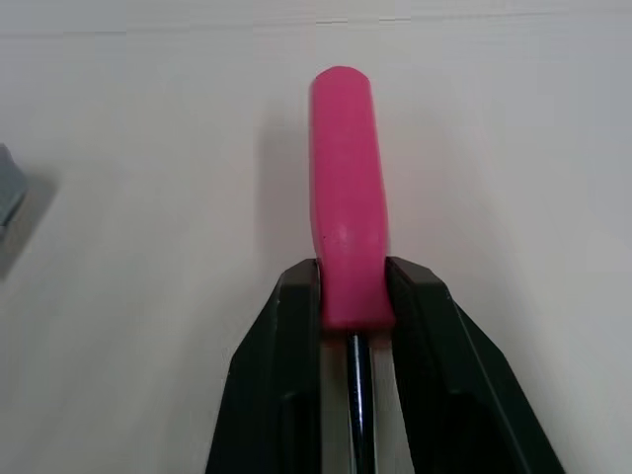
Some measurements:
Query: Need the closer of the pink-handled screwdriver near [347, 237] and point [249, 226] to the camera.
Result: the pink-handled screwdriver near [347, 237]
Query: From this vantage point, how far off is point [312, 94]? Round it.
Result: ~12 cm
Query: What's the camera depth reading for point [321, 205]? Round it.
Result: ~10 cm
